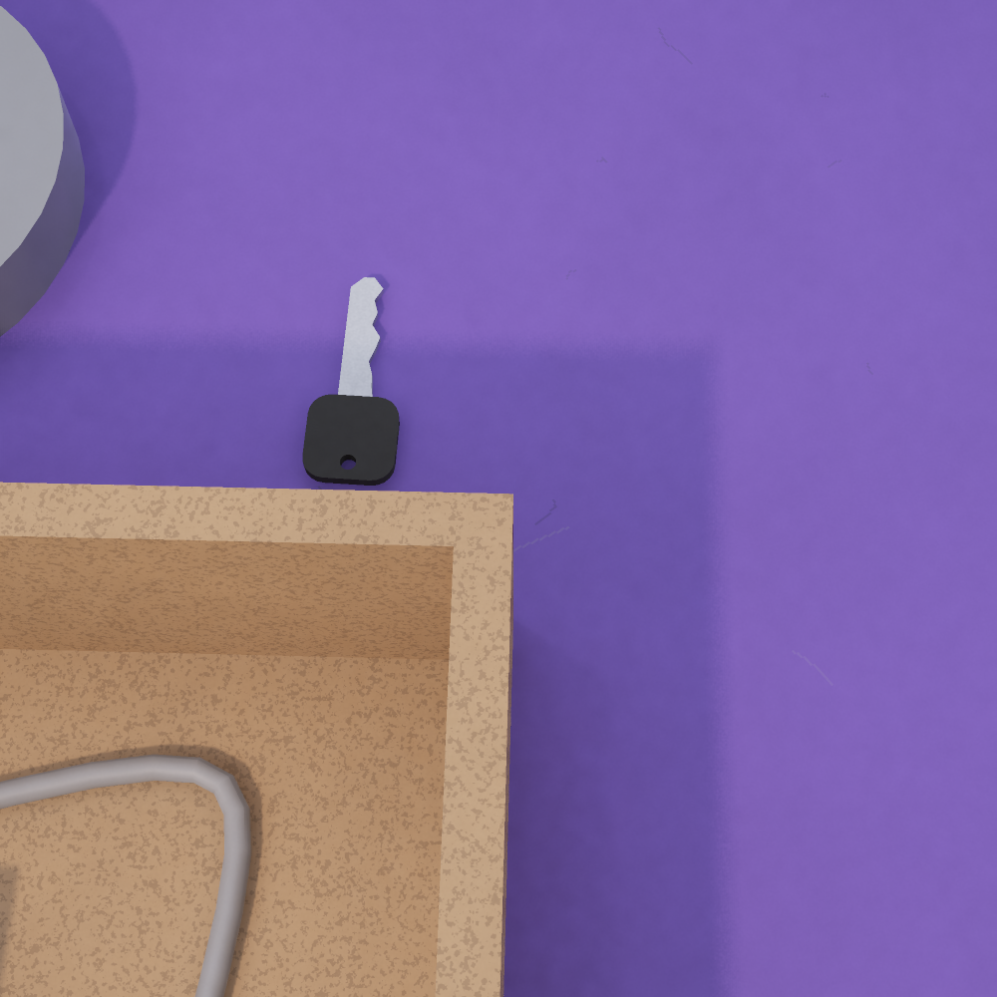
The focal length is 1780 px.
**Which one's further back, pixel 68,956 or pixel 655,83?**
pixel 655,83

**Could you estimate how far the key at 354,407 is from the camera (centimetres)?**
43.7 cm

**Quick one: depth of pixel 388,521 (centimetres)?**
34.8 cm

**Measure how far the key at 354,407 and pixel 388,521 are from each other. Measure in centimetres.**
9.5 cm

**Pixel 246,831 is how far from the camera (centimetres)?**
39.2 cm

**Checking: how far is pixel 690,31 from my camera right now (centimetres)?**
48.5 cm

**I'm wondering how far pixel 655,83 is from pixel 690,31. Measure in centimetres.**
2.0 cm

